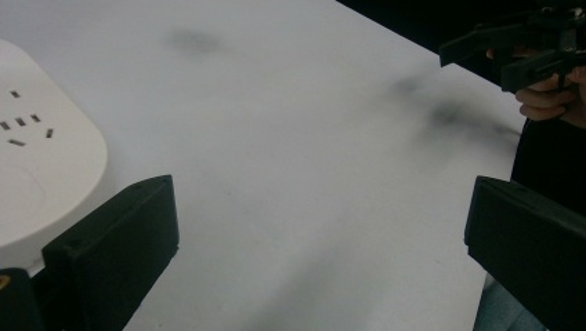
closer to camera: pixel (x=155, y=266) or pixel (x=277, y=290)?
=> pixel (x=155, y=266)
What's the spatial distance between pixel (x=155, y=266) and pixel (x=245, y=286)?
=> about 0.095 metres
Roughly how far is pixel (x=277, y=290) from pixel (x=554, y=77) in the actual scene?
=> about 0.326 metres
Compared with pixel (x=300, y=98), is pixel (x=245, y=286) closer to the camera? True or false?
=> true
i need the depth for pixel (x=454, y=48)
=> about 0.330 metres
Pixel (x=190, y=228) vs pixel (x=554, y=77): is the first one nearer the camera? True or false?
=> true
